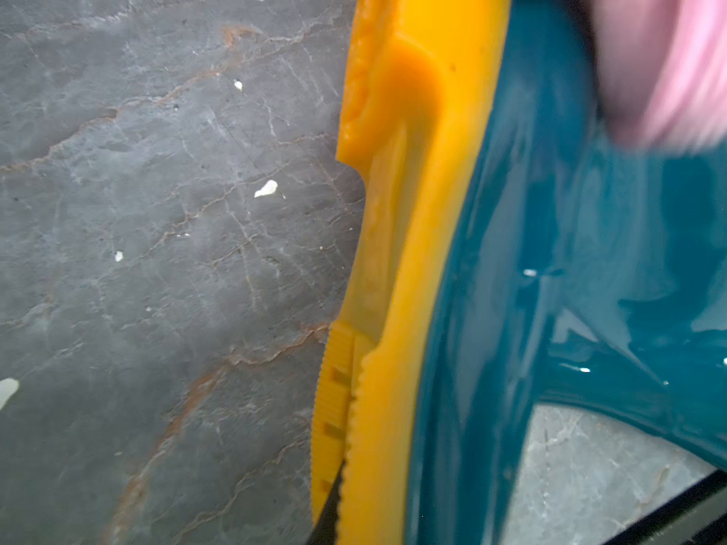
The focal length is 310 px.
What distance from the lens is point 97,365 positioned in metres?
0.124

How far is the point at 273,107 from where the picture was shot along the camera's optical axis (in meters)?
0.157

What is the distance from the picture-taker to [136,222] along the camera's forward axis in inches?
5.41

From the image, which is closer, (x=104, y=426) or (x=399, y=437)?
(x=399, y=437)

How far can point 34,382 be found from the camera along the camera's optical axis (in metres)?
0.121

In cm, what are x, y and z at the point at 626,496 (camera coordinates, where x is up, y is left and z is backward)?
(-9.7, -12.2, -13.1)

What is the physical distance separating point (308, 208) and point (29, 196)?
0.365ft

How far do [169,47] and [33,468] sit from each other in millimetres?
174

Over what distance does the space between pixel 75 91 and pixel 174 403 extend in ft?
0.453

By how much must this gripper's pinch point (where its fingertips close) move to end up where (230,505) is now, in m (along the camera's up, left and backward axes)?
(-0.030, 0.057, -0.023)

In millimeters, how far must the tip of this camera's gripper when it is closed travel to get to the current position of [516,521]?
81

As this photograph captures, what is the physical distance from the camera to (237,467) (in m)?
0.120

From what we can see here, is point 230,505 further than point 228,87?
No

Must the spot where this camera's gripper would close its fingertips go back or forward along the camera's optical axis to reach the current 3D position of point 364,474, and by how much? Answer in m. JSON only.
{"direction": "back", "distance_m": 0.038}

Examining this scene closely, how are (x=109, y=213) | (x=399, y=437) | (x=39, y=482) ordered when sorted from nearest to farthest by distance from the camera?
(x=399, y=437), (x=39, y=482), (x=109, y=213)

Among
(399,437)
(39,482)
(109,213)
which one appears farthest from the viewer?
(109,213)

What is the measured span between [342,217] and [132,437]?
0.377 ft

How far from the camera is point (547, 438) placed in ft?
0.439

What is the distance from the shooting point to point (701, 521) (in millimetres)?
130

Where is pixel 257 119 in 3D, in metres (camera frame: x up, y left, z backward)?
(0.070, 0.051, -0.154)

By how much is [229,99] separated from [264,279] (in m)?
0.087

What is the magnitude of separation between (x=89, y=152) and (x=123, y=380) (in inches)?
3.68

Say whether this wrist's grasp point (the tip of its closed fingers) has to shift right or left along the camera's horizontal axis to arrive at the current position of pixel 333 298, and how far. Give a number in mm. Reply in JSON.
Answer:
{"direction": "left", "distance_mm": 20}

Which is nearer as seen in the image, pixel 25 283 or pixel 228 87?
pixel 25 283

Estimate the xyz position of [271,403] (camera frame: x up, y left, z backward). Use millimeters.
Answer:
(-50, 37, -126)

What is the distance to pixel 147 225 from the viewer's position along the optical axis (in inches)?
5.42

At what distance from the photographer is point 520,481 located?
0.421ft
